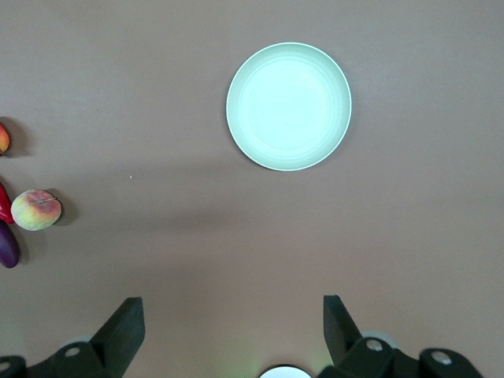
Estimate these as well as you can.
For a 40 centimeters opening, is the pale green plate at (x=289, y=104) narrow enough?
yes
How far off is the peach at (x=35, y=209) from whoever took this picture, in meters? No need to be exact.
0.57 meters
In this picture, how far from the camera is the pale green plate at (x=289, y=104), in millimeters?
557 millimeters
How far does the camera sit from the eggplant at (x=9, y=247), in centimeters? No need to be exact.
63 centimeters
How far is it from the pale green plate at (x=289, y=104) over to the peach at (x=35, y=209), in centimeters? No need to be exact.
51 centimeters
